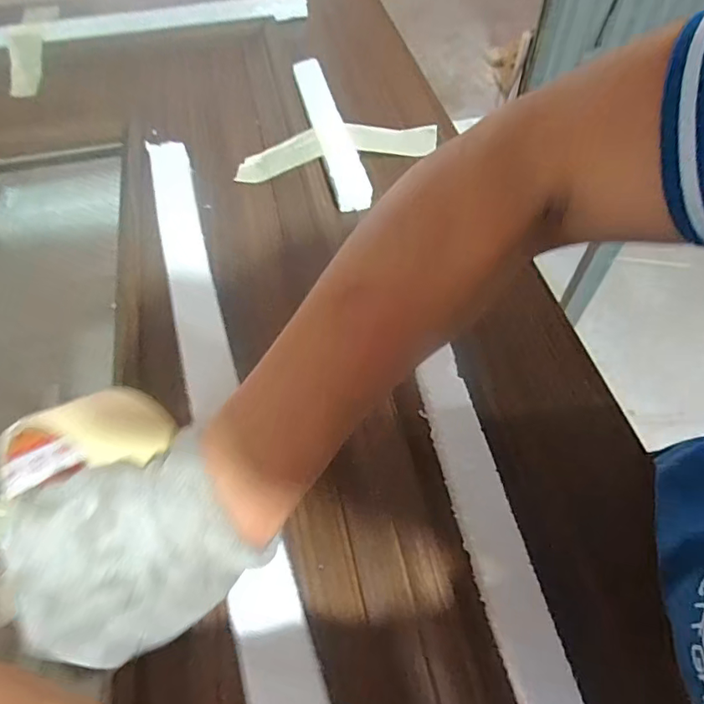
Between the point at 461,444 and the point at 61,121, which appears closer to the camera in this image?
the point at 461,444

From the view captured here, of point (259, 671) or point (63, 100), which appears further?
point (63, 100)

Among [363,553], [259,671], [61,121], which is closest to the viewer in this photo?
[259,671]

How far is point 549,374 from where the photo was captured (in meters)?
0.364

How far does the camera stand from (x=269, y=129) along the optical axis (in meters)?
0.523

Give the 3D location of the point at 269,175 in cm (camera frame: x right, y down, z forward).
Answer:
(-8.0, -17.0, 48.9)

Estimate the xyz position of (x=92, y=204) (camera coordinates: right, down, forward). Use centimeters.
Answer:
(-28.9, -16.5, 56.5)

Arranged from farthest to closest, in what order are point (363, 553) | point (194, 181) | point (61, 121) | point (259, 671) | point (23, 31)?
1. point (23, 31)
2. point (61, 121)
3. point (194, 181)
4. point (363, 553)
5. point (259, 671)

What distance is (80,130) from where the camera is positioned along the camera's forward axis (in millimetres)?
539

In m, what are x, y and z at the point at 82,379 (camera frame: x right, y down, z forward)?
(-0.741, 0.074, 1.390)

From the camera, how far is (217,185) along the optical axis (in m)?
0.490

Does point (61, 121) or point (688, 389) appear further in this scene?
point (688, 389)

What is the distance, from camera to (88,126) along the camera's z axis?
1.784 feet

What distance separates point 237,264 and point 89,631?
0.972 feet

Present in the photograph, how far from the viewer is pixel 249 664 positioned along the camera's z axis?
0.250 m

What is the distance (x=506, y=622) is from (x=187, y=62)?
647 millimetres

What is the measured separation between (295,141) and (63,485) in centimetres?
39.6

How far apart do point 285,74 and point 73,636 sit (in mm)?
553

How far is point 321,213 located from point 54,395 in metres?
1.215

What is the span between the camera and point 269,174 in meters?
0.489

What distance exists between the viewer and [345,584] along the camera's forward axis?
0.286 m

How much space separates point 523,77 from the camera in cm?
202.0

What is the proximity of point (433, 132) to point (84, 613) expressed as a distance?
497 mm
